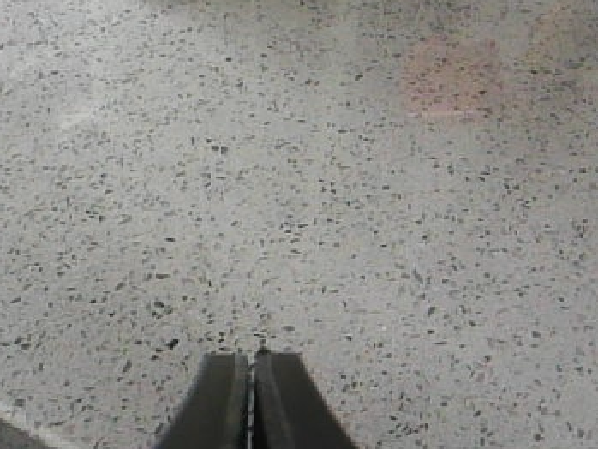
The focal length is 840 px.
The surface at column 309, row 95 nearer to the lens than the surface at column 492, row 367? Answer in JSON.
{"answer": false}
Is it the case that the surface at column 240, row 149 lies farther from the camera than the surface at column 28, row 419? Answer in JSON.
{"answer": true}
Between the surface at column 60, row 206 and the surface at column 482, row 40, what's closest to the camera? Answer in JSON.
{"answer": "surface at column 60, row 206"}
